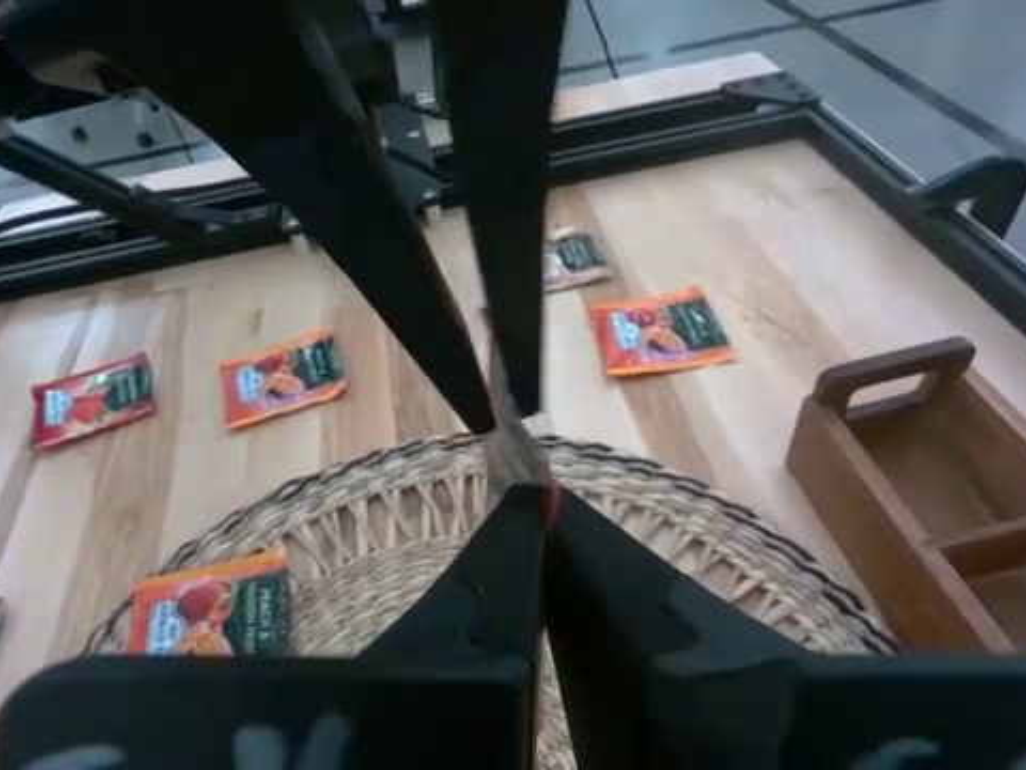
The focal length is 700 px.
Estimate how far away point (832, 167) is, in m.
0.525
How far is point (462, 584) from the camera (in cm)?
7.3
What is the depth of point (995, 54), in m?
2.402
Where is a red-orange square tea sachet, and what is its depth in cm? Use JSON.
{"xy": [287, 377], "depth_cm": 43.5}
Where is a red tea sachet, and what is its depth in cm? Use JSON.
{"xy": [663, 334], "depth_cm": 41.5}
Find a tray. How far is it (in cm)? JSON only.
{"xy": [999, 559], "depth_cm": 27.5}
